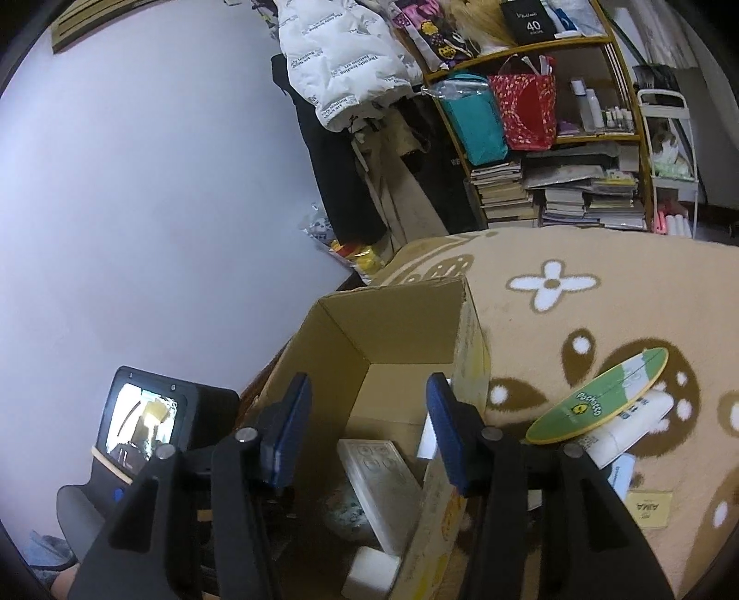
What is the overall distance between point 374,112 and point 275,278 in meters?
0.741

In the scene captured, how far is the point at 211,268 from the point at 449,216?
93.7 centimetres

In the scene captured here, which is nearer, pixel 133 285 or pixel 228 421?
pixel 228 421

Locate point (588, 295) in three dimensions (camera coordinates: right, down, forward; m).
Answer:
(0.237, -0.011, 0.242)

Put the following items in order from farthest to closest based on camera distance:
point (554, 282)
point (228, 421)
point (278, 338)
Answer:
point (278, 338), point (554, 282), point (228, 421)

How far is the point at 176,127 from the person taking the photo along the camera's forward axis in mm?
740

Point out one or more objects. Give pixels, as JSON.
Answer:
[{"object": "white tube", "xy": [632, 429]}, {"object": "yellow card", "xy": [648, 507]}]

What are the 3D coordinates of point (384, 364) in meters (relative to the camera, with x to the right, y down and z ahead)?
(0.017, 0.066, 0.315)

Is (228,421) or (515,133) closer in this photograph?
(228,421)

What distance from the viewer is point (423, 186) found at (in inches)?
39.15

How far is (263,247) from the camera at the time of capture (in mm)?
1066

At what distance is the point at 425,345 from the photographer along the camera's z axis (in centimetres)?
26.6

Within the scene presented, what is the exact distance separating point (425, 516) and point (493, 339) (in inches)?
8.39

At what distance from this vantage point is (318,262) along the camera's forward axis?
1241 mm

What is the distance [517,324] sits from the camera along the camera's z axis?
27.0 centimetres

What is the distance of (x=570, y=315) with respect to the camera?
0.239 metres

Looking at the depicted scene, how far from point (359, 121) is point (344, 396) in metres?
0.857

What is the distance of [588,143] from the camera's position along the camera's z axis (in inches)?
23.92
